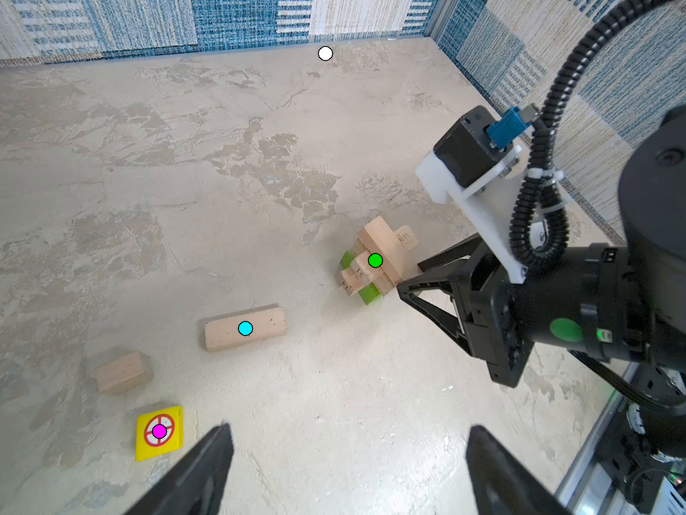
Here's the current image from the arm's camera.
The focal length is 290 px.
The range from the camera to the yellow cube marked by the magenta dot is 24 centimetres.
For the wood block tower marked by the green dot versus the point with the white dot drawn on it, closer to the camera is the wood block tower marked by the green dot.
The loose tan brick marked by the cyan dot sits 29 centimetres from the camera.
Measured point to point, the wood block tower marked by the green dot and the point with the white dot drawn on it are 45 centimetres apart.
